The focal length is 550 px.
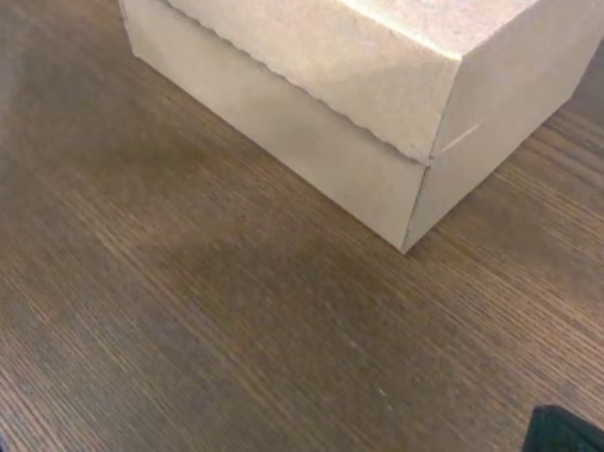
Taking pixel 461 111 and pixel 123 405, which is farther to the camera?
pixel 123 405

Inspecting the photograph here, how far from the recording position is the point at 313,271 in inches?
9.04

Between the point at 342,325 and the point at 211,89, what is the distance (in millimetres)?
131

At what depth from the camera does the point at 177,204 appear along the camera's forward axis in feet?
0.815

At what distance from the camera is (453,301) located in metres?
0.222

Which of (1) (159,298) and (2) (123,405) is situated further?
(1) (159,298)

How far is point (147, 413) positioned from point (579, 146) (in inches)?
8.93

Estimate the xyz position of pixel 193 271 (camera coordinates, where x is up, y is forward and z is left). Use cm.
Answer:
(-1.9, 22.9, 4.6)

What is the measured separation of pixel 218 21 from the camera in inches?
8.70

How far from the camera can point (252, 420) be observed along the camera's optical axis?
19.4 cm

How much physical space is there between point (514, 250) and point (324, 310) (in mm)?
84

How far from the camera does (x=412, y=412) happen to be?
0.646 ft

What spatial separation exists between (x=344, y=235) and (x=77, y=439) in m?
0.131

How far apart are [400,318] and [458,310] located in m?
0.023

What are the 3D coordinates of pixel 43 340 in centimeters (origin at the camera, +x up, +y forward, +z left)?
(-4.5, 21.0, 10.2)

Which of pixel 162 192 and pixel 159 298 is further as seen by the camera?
pixel 162 192

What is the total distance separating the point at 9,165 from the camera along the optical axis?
0.262 m

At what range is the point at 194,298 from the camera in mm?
222

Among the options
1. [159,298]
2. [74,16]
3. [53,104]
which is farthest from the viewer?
[74,16]

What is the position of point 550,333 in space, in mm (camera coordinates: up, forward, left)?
(-41, 215, -93)

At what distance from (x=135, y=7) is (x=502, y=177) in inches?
7.68

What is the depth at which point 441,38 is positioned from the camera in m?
0.152

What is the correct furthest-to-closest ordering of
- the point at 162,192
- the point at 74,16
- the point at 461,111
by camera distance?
the point at 74,16 → the point at 162,192 → the point at 461,111
